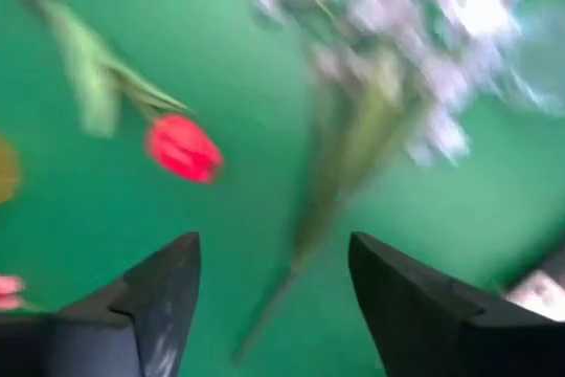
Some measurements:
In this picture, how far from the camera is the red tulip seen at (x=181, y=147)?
21.4cm
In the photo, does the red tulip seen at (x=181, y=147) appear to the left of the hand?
Yes
